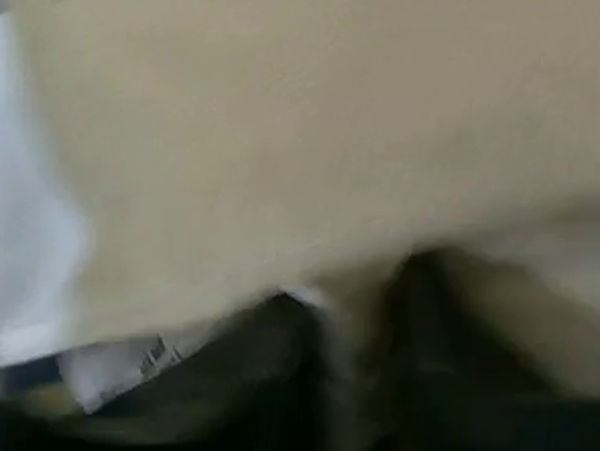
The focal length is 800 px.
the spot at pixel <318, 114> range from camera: 168 millimetres
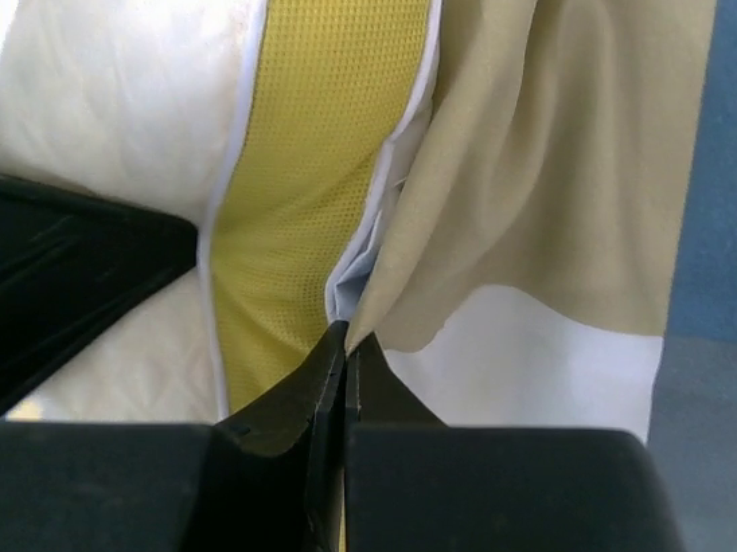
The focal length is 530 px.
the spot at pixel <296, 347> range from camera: 148 millimetres
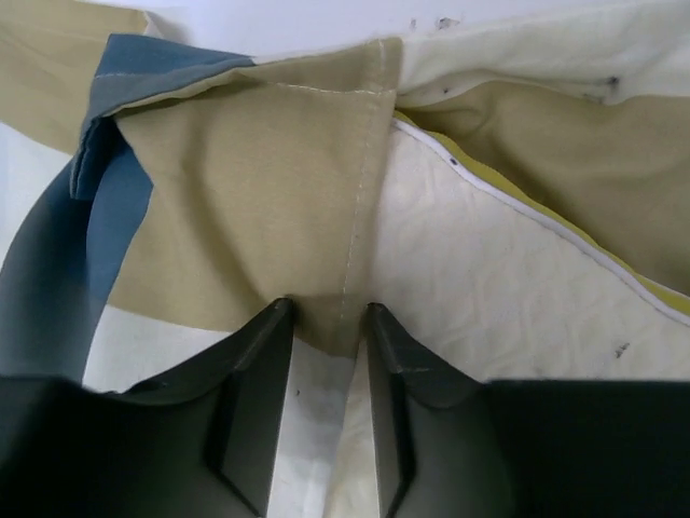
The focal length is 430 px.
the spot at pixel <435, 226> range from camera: 145 millimetres
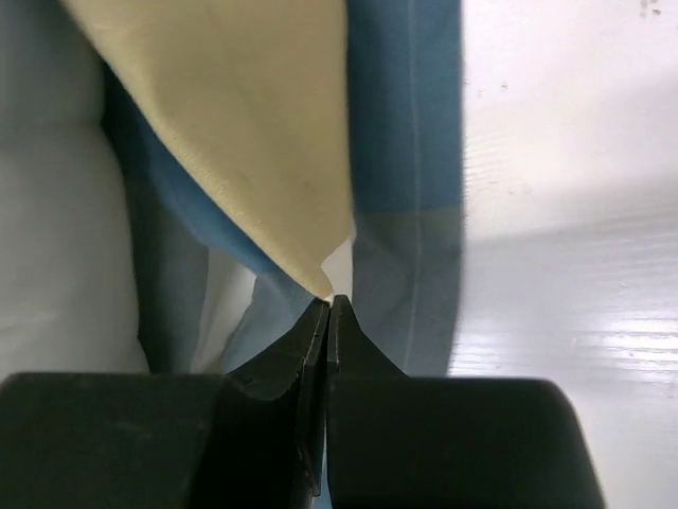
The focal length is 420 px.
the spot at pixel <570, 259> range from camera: 184 millimetres
